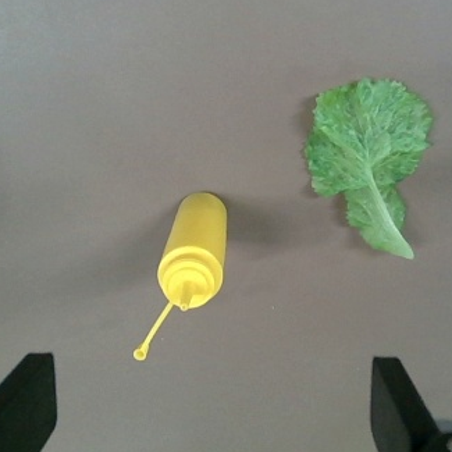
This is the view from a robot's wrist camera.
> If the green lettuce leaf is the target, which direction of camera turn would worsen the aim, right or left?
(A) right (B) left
B
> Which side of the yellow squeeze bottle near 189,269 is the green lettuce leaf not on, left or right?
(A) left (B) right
A
